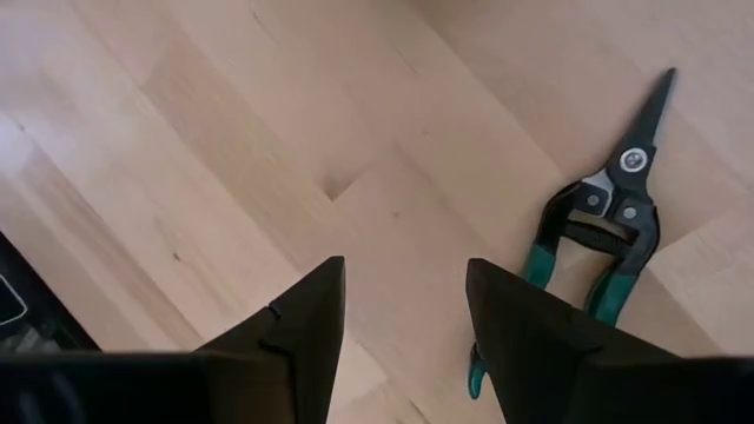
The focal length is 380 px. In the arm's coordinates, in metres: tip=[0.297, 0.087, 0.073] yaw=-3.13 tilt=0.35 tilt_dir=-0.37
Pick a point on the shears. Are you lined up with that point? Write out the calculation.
Shears: at (601, 240)
Where the gripper would land: (452, 211)
Offset right in the picture: about 0.064 m
Offset up in the picture: about -0.007 m
Picture right, in the arm's axes = (cos(yaw), sin(yaw)) = (cos(-3.13), sin(-3.13)) = (-1.000, -0.012)
Picture up, in the arm's axes = (-sin(yaw), cos(yaw)) = (0.012, -1.000)
Move = offset right * picture right + offset up * picture up = 0.064 * (-1.000, -0.012) + (-0.007) * (0.012, -1.000) = (-0.064, 0.006) m
Target = tip + move = (0.297, 0.087) + (-0.064, 0.006) = (0.233, 0.093) m
Distance to move = sqrt((-0.064)^2 + 0.006^2) = 0.064 m
Lined up (within 0.02 m)? 0.064 >= 0.02, so no
